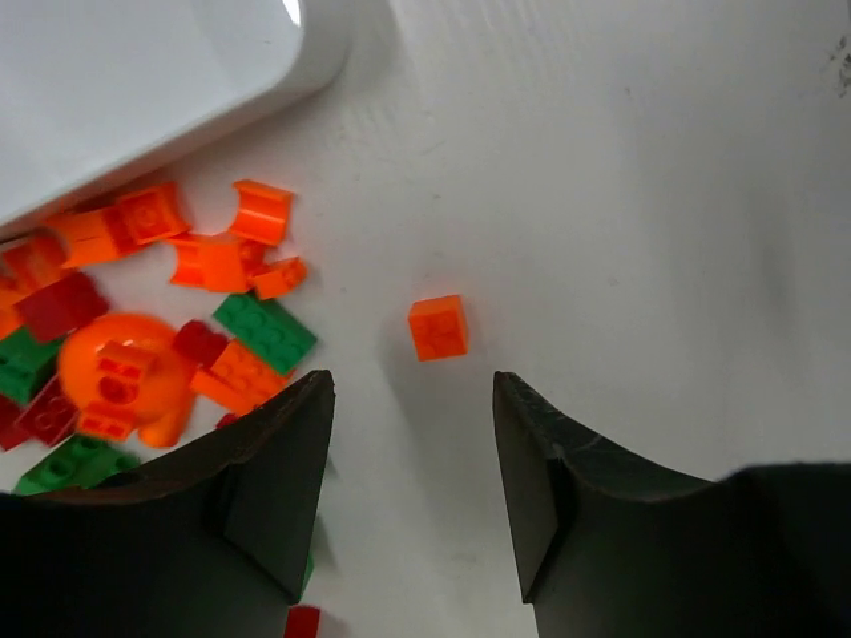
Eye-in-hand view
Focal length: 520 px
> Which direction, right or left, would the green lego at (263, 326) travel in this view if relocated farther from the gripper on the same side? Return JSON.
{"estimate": "left"}
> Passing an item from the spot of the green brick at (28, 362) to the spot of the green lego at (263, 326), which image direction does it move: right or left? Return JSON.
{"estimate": "right"}
